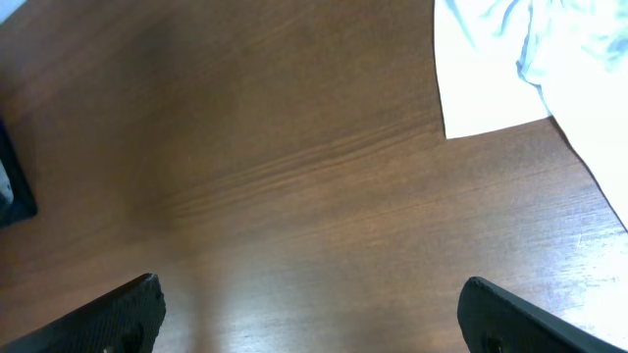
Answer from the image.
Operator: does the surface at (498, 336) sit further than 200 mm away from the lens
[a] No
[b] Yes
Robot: a
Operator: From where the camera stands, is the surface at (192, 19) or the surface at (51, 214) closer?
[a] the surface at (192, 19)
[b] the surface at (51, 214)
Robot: a
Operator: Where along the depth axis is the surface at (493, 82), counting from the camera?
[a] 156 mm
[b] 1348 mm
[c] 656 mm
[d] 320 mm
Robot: d
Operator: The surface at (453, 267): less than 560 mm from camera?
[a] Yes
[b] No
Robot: a
